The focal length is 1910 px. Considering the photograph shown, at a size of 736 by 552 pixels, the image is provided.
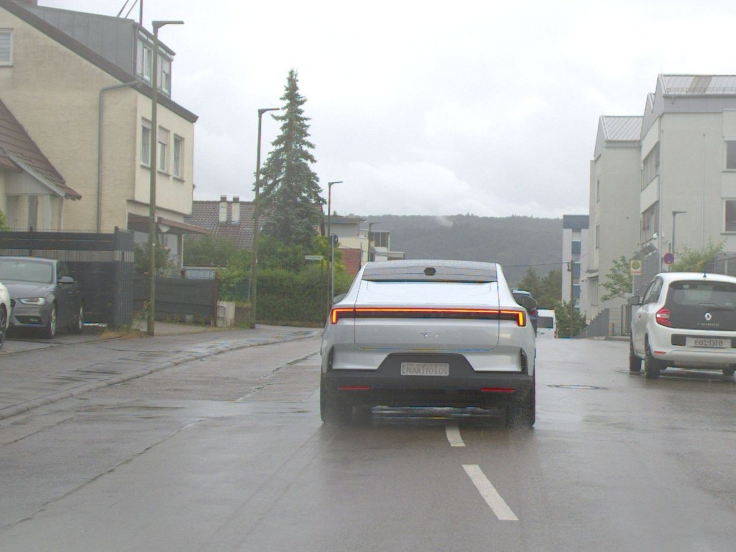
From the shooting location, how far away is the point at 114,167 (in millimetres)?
54754

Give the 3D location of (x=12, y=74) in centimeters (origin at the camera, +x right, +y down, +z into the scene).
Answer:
(-1015, -573, 5500)

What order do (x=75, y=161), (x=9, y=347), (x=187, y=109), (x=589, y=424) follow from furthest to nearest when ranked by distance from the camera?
(x=187, y=109) → (x=75, y=161) → (x=9, y=347) → (x=589, y=424)

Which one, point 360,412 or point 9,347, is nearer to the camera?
point 360,412

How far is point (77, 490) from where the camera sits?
502 inches

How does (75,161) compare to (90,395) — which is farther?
(75,161)

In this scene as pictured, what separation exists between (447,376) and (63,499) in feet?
16.4

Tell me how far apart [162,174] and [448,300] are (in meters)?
40.3

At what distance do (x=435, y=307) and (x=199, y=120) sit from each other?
46.9 metres

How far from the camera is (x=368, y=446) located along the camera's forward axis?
1605 centimetres

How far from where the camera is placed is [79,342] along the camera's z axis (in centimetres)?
3102

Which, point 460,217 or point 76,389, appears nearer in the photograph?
point 460,217

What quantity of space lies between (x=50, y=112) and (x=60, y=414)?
3717cm

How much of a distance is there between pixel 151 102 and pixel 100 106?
4.79 ft

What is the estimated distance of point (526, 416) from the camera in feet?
54.7

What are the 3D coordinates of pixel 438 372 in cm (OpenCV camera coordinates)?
(61, 83, 1638)

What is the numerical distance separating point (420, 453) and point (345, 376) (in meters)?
0.93

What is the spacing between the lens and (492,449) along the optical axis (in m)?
15.2

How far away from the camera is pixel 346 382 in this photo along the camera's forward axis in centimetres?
1647

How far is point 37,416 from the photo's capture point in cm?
1836

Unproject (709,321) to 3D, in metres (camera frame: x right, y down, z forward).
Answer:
(4.81, 0.64, 26.86)

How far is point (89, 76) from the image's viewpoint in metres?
54.8

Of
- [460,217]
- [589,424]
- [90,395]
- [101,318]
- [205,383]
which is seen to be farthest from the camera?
[101,318]
